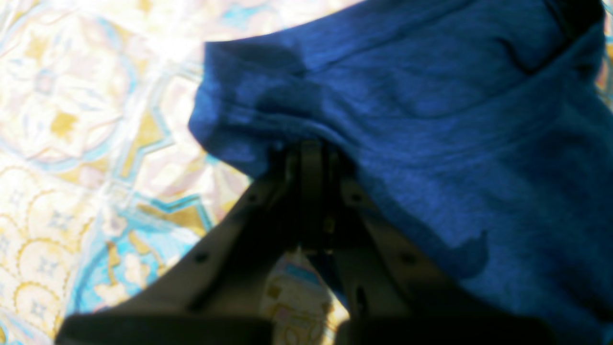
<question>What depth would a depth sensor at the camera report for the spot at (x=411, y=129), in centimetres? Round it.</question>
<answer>14 centimetres</answer>
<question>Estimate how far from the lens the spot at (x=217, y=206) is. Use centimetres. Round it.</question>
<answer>15 centimetres</answer>
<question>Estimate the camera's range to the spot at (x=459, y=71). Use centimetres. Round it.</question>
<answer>14 centimetres</answer>
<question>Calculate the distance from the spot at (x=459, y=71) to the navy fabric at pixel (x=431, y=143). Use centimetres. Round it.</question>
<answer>4 centimetres</answer>
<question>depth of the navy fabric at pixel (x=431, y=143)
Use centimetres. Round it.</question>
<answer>14 centimetres</answer>
